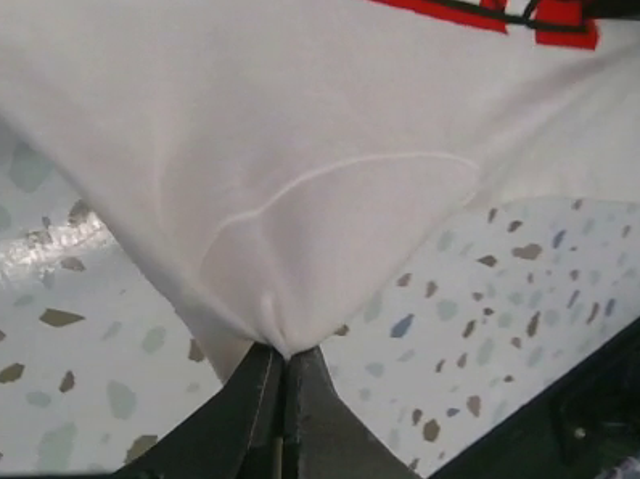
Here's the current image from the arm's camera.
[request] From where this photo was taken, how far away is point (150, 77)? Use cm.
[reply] 26.9 centimeters from the camera.
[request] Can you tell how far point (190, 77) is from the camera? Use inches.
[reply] I'd say 11.0 inches.
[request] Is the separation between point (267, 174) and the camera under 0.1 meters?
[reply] No.
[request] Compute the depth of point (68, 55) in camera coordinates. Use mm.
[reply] Approximately 250 millimeters.
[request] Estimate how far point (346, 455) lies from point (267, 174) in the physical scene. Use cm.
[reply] They're about 22.2 centimeters apart.
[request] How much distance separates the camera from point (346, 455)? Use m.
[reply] Roughly 0.079 meters from the viewpoint.
